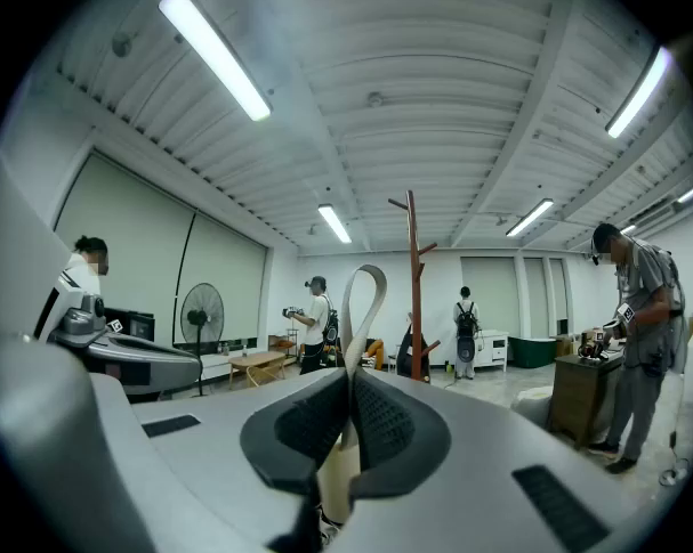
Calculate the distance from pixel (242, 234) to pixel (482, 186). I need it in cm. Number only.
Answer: 511.2
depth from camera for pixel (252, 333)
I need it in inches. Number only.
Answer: 158.1
